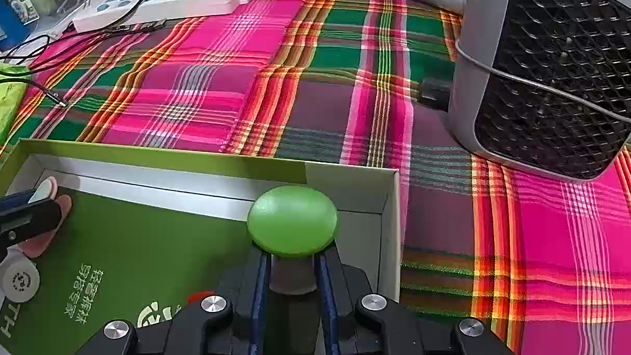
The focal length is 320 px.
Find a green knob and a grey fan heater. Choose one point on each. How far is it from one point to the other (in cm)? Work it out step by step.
Green knob: pixel (292, 222), depth ~ 10.5 cm
Grey fan heater: pixel (540, 67), depth ~ 10.1 cm
Gap across the image ~ 12.3 cm
Depth gap = 10.5 - 10.1 = 0.4 cm
Distance = sqrt(gap across the image**2 + depth gap**2) = sqrt(12.3**2 + 0.4**2) = 12.3 cm
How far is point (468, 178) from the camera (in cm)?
15.3
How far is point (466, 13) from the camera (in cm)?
12.2
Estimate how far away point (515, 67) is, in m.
0.108
